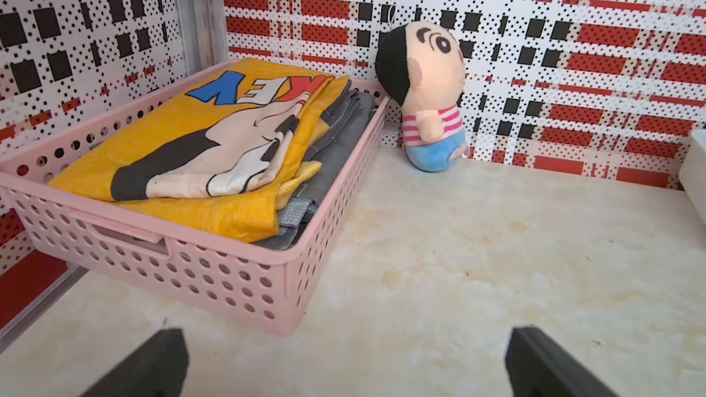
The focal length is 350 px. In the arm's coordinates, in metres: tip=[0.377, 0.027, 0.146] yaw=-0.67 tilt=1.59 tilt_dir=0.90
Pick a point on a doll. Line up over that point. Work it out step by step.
Doll: pixel (420, 59)
Going straight down, the gripper lands: below the image
Gap right in the image ≈ 0.084 m
Gap up in the image ≈ 0.316 m
Image right, in the arm's axes = (cos(yaw), sin(yaw)) = (cos(-0.67), sin(-0.67)) = (0.784, -0.621)
Image up, in the arm's axes = (-sin(yaw), cos(yaw)) = (0.621, 0.784)
Move = gap right × image right + gap up × image up = 0.084 × (0.784, -0.621) + 0.316 × (0.621, 0.784) = (0.262, 0.196) m
Target = tip + move = (0.377, 0.027) + (0.262, 0.196) = (0.639, 0.223) m
Length of the move = √(0.262² + 0.196²) = 0.327 m
Already lined up (within 0.02 m)? 0.327 ≥ 0.02, so no
